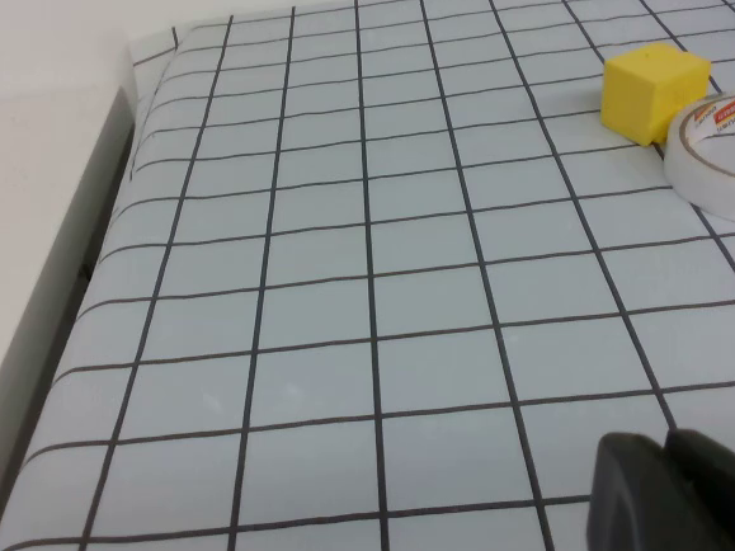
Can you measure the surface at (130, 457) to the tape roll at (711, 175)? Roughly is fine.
Roughly 26 cm.

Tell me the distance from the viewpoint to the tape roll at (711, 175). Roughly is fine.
It's roughly 33 cm from the lens.

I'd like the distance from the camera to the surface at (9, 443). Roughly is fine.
That's 35 cm.

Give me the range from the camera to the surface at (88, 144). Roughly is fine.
Approximately 53 cm.

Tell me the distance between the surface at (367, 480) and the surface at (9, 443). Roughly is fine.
Around 19 cm.

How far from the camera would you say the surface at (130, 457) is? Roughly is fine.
27 cm from the camera.

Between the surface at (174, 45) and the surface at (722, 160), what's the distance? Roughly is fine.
Roughly 40 cm.

